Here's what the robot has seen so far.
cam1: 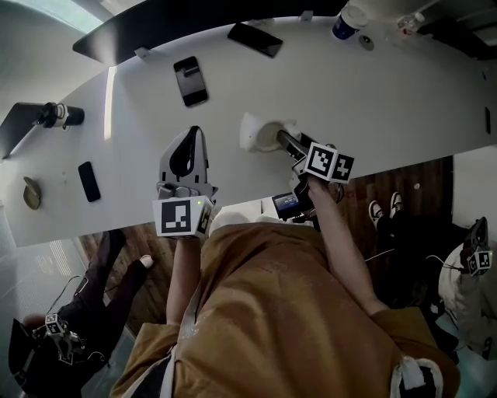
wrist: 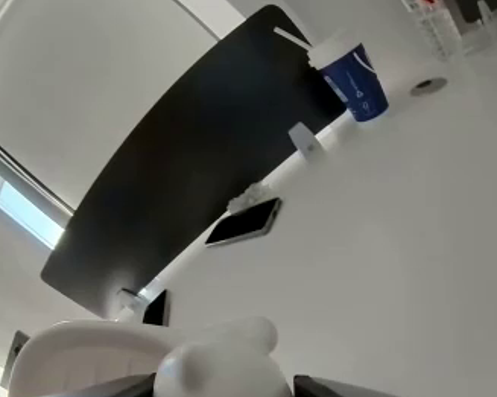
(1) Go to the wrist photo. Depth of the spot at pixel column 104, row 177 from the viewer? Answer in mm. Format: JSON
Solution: {"estimate_mm": 406}
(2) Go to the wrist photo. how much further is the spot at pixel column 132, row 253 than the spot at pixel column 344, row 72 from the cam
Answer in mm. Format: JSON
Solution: {"estimate_mm": 139}
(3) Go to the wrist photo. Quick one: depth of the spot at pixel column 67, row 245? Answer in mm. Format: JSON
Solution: {"estimate_mm": 429}
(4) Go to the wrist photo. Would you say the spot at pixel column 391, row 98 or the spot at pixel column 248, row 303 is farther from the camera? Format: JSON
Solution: {"estimate": "spot at pixel column 391, row 98"}
